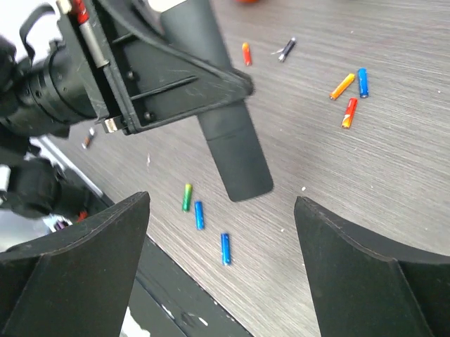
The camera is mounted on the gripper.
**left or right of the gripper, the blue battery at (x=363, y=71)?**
Right.

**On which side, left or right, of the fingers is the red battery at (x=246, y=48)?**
Right.

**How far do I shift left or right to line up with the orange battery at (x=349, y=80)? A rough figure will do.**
17 cm right.

